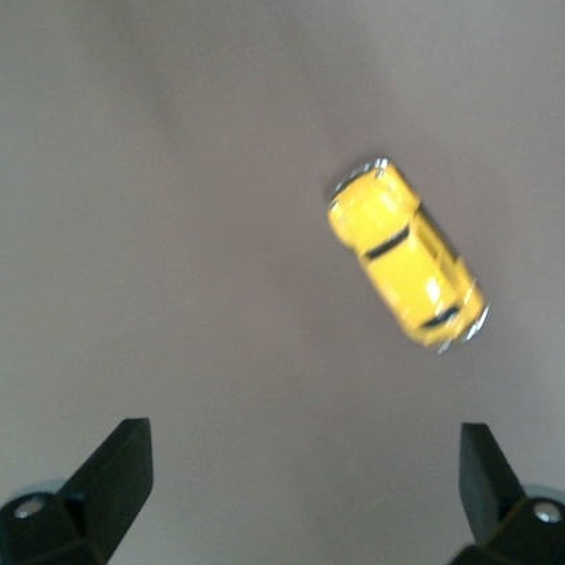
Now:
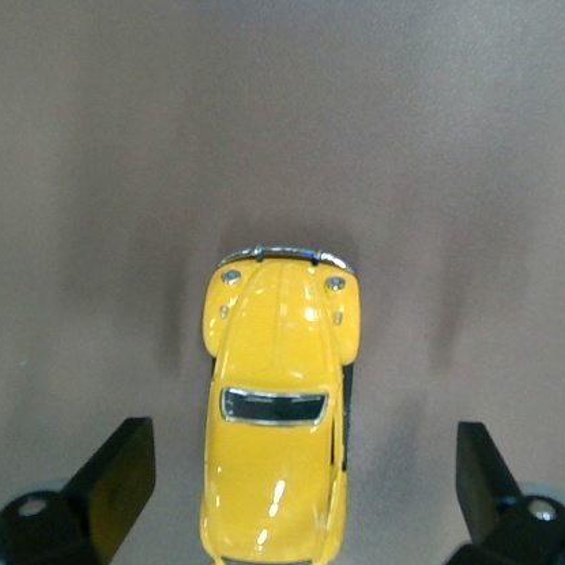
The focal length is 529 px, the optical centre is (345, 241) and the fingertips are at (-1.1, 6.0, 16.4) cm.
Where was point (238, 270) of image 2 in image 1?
[336, 199]
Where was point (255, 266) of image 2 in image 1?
[342, 193]
